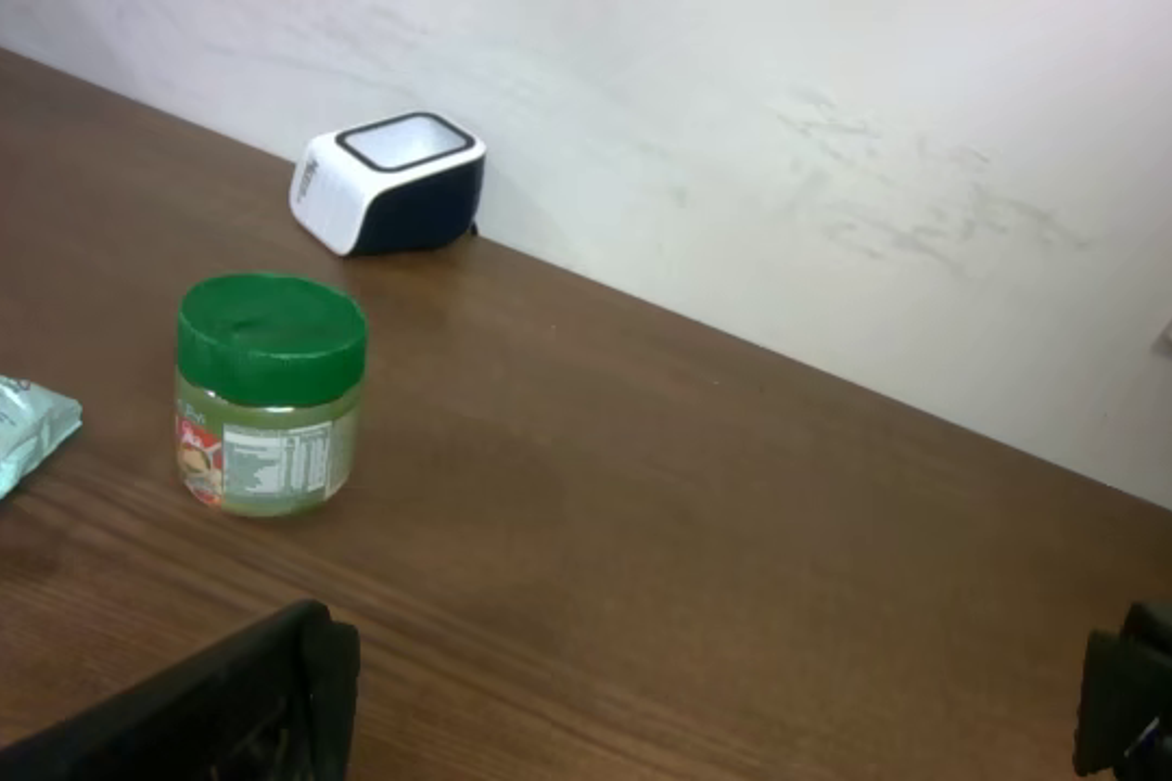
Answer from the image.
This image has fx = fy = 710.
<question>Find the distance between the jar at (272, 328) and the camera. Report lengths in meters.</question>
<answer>0.267</answer>
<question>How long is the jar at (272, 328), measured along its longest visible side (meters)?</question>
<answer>0.100</answer>
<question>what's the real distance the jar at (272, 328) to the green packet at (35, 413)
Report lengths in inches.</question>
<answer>3.8</answer>
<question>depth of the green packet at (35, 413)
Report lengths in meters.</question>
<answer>0.267</answer>
